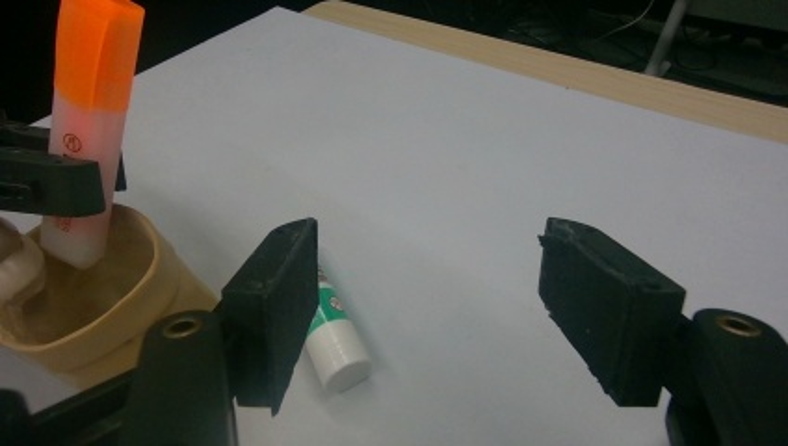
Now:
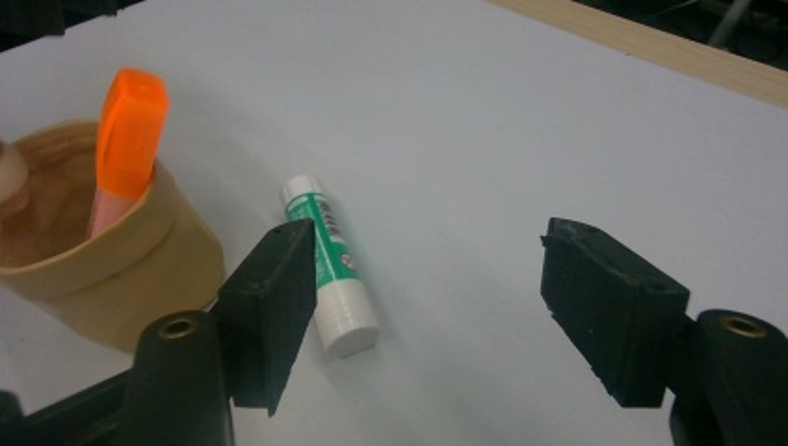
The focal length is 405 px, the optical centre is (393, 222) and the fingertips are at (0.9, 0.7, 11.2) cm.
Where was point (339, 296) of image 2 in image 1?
[331, 336]
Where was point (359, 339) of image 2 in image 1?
[353, 372]
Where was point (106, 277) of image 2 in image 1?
[123, 343]
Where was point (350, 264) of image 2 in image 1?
[338, 306]
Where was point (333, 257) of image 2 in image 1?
[323, 301]
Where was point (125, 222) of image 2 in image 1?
[137, 292]
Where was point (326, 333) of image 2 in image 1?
[322, 370]
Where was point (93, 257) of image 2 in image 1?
[112, 326]
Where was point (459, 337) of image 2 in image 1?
[446, 359]
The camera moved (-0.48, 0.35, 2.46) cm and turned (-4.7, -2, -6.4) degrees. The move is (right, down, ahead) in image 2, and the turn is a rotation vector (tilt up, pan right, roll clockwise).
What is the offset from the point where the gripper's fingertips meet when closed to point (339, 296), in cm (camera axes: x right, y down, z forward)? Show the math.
Same point in image 1: (331, 336)
Lens distortion: small
Corrected for the turn = (331, 336) rotated by (4.7, 2, 6.4) degrees = (336, 294)
Parallax in x = 336 − 339 = -3 px, too small to triangulate
Depth ≈ 17.4 cm
Right of the camera = (x − centre x) × depth ÷ focal length = (339 − 393) × 17.4 ÷ 405 = -2.3 cm
Down from the camera = (y − centre y) × depth ÷ focal length = (296 − 222) × 17.4 ÷ 405 = 3.2 cm
From the fingertips = (right, down, depth) − fingertips = (-2.3, 3.2, 17.4) − (0.9, 0.7, 11.2) = (-3.2, 2.5, 6.2) cm
Would the fingertips close on that exact spot? no
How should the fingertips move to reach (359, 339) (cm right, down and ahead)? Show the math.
Same point in image 1: (353, 372)
Lens distortion: small
Corrected for the turn = (353, 372) rotated by (4.7, 2, 6.4) degrees = (354, 330)
Parallax in y = 330 − 339 = -9 px, too small to triangulate
Depth ≈ 17.4 cm
Right of the camera = (x − centre x) × depth ÷ focal length = (359 − 393) × 17.4 ÷ 405 = -1.5 cm
Down from the camera = (y − centre y) × depth ÷ focal length = (339 − 222) × 17.4 ÷ 405 = 5.0 cm
From the fingertips = (right, down, depth) − fingertips = (-1.5, 5.0, 17.4) − (0.9, 0.7, 11.2) = (-2.4, 4.3, 6.2) cm
Would the fingertips close on that exact spot? no
